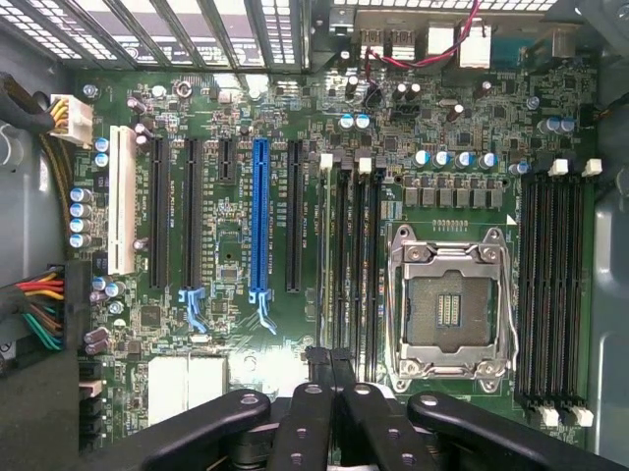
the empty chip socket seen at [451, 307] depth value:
23.6cm.
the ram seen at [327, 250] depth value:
23.6cm.
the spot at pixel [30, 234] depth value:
21.0cm.
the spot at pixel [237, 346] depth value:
23.8cm.
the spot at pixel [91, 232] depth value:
23.5cm.
